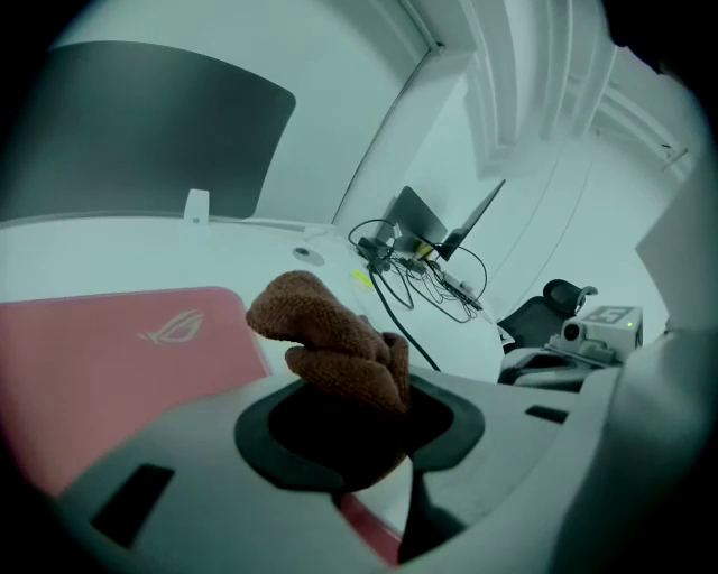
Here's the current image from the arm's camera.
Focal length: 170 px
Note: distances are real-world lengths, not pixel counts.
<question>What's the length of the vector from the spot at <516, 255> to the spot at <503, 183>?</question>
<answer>1.028m.</answer>
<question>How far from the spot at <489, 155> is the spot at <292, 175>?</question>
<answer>1.622m.</answer>
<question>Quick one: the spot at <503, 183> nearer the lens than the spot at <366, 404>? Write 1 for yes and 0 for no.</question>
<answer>0</answer>
